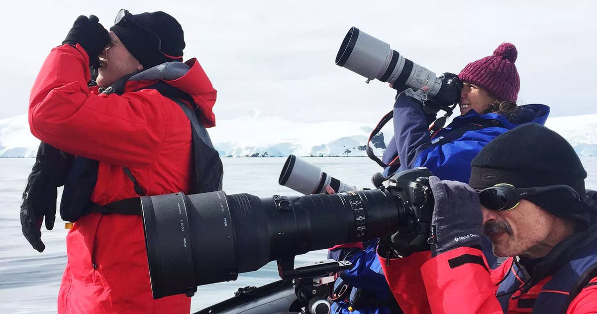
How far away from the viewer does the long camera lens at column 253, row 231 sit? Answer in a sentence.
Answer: Its depth is about 125 cm.
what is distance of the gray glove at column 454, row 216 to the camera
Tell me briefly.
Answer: Around 125 cm.
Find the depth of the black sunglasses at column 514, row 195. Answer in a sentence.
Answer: I'd estimate 126 cm.
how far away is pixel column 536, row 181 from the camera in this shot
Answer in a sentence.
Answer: It's roughly 128 cm from the lens.
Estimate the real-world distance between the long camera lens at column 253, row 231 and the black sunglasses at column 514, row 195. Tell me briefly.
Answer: About 44 cm.
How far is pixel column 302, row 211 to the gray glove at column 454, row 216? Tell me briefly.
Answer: 26 cm or so.
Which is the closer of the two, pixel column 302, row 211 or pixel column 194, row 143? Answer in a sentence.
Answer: Pixel column 302, row 211 is nearer.
